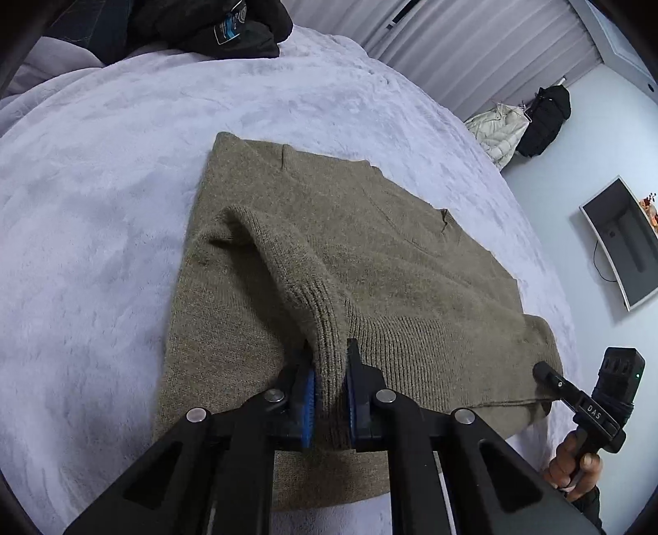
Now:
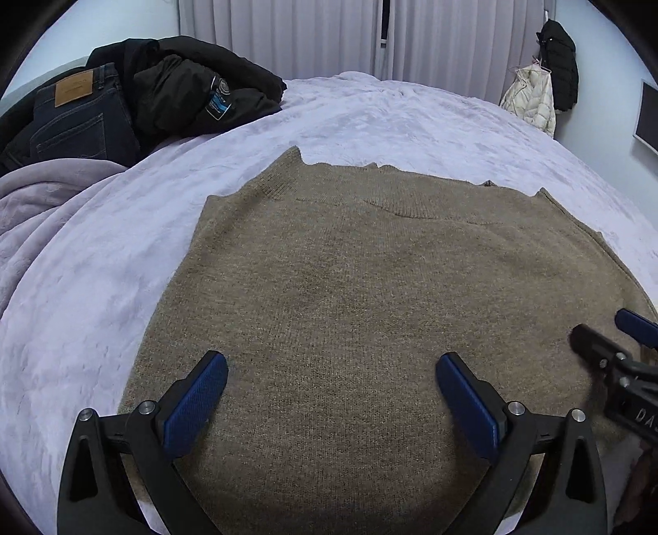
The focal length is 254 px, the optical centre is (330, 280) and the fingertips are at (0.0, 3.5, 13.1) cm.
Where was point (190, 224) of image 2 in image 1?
[187, 166]
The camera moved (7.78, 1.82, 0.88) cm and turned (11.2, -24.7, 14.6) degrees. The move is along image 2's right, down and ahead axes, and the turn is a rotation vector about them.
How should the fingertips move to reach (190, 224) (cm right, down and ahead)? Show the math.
Match in image 1: (187, 166)
Lens distortion: significant, but it mostly cancels in the depth
Corrected for the turn = (187, 166) rotated by (-11.2, 24.7, -14.6) degrees = (299, 252)
Parallax in x = 299 - 190 = 109 px
Pixels from centre = 299 - 330 = -31 px
Depth = (focal length * move right - pixels from centre * move ahead) / parallax = (254 * 7.78 - (-31) * 0.88) / 109 = (1976.12 - (-27.28)) / 109 = 2003.4 / 109 = 18.4 cm
Right of the camera ≈ -11.6 cm
Down from the camera ≈ -4.6 cm
Offset = (right, down, depth) - fingertips = (-11.6, -4.6, 18.4) - (0.0, 3.5, 13.1) = (-11.6, -8.1, 5.3) cm
Between the fingers? no
